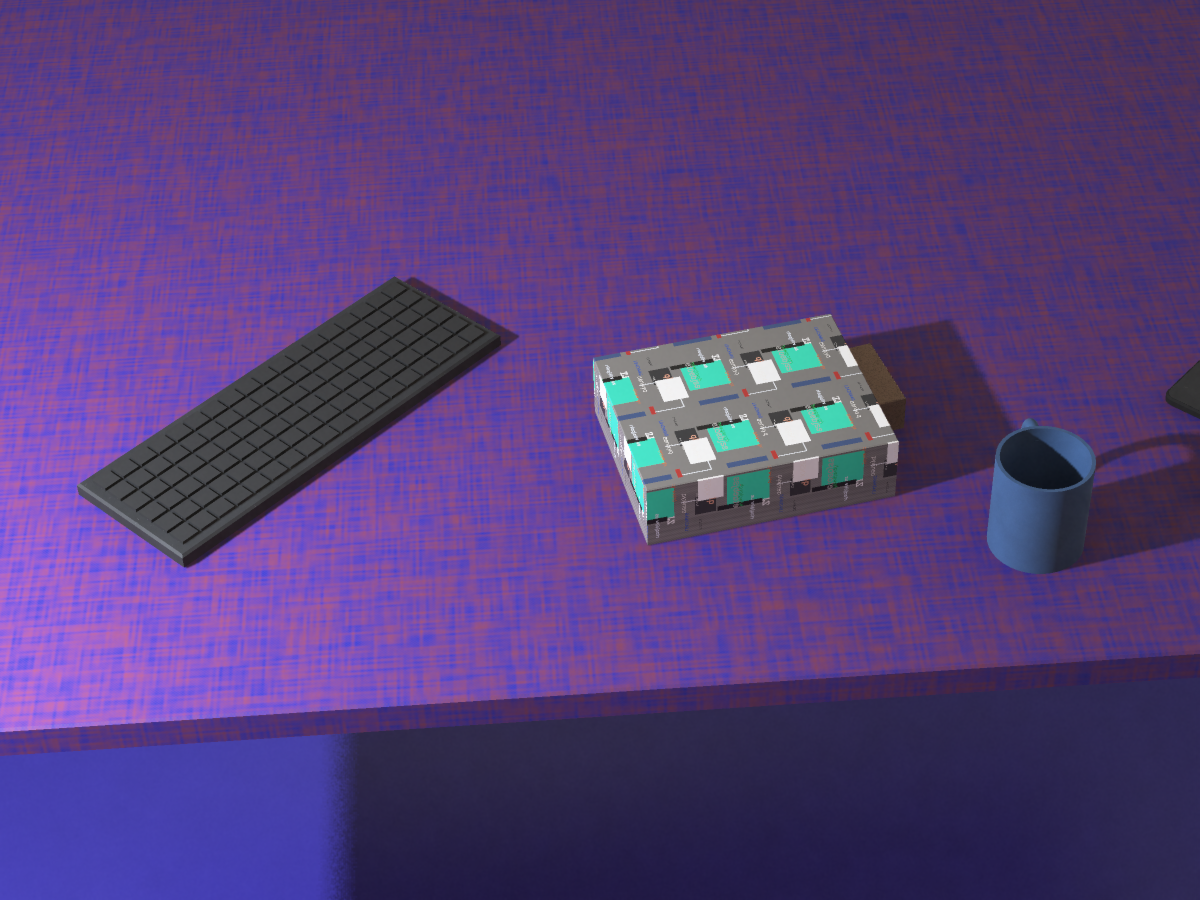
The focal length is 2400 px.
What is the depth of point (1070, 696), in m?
2.748
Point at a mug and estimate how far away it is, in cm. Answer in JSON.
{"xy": [1037, 514], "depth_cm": 180.1}
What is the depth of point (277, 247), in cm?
218.0
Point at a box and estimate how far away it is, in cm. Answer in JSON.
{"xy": [743, 428], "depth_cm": 188.7}
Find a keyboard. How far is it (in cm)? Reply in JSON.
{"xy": [287, 420], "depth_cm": 197.6}
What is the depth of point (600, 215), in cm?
220.3
